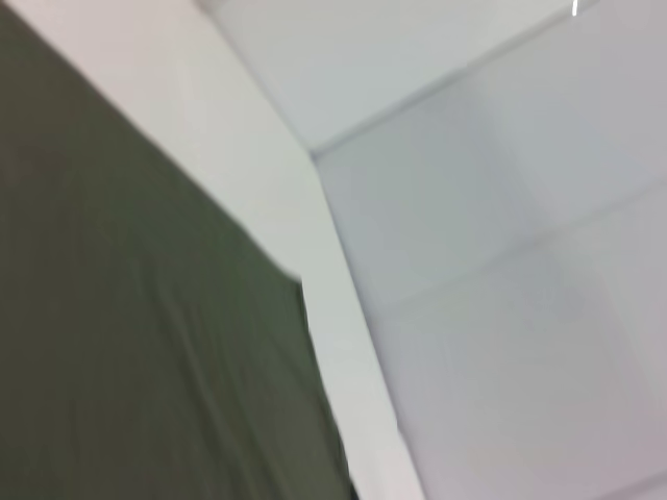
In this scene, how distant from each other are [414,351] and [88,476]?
2.599ft

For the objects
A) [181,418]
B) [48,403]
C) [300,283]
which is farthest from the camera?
[300,283]

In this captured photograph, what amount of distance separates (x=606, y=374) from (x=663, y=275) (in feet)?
0.578

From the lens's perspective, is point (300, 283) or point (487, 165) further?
point (487, 165)

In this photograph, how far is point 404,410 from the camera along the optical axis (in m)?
1.029

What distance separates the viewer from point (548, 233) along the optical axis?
41.82 inches

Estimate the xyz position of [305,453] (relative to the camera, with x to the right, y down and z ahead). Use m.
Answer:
(-0.019, 0.190, 0.607)

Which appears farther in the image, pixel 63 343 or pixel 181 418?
pixel 181 418

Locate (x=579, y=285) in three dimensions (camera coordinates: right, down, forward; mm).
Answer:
(398, 50, 1005)

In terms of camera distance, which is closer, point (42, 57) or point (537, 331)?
point (42, 57)

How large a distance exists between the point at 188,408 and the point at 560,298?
0.732m

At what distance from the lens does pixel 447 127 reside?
122.5cm

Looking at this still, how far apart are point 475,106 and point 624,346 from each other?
52.4 centimetres

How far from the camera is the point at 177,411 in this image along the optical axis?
0.431 metres

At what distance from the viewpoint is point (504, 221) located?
1.102 metres

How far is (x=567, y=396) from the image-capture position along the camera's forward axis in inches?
37.12

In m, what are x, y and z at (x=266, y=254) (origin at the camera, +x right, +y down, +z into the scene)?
(-0.074, 0.001, 0.780)

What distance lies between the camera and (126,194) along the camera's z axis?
507 millimetres

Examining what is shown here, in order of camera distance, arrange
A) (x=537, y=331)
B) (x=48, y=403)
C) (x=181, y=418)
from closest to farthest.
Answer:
(x=48, y=403) → (x=181, y=418) → (x=537, y=331)

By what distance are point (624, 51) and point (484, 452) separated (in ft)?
2.460

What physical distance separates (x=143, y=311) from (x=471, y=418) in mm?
674

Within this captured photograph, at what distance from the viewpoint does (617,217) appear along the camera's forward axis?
1.029m

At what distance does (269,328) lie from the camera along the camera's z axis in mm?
669
